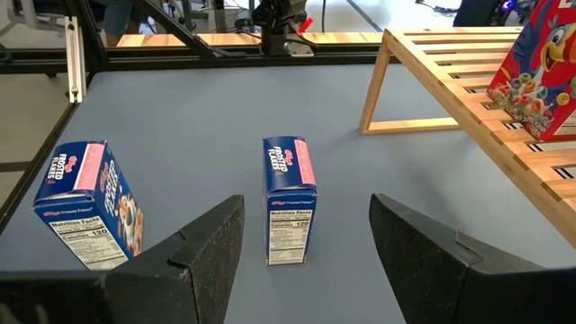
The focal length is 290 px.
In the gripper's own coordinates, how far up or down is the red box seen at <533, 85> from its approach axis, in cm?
Go 3.0 cm up.
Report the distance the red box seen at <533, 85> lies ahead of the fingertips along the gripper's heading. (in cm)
Close to 13.6 cm.
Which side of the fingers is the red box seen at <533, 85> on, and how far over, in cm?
Probably 18.3 cm right.
